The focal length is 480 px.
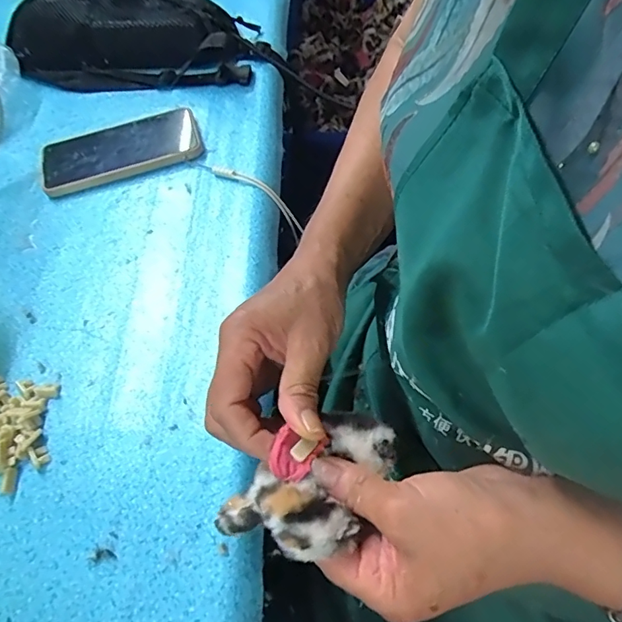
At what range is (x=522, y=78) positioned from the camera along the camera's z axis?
0.170 m

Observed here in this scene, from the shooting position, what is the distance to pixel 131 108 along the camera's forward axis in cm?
54.7

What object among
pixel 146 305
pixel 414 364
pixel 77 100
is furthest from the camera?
pixel 77 100

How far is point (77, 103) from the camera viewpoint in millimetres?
562

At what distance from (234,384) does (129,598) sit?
158 millimetres

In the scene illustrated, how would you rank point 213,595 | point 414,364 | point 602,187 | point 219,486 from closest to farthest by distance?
point 602,187
point 414,364
point 213,595
point 219,486

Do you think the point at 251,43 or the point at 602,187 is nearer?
the point at 602,187

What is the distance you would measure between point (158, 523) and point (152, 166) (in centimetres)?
34.6

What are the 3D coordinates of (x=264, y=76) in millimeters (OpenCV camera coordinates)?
(-55, -277, 571)

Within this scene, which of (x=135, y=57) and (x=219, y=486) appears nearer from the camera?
(x=219, y=486)

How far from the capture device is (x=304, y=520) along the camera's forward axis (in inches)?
9.39

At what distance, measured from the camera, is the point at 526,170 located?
0.547 ft

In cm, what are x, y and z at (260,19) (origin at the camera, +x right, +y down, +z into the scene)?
(-6.6, -38.4, 63.4)

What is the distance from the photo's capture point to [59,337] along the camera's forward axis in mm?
400

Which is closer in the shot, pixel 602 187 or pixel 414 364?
pixel 602 187

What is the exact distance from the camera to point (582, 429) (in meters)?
0.169

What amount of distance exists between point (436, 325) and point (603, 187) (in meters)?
0.093

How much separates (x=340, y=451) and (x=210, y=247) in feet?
0.789

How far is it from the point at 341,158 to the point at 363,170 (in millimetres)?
40

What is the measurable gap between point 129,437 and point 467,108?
0.304 metres

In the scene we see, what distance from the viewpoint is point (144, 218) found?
46.3 cm

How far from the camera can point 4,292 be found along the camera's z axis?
0.429 m

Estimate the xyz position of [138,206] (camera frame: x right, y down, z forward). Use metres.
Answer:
(-0.170, -0.103, 0.475)
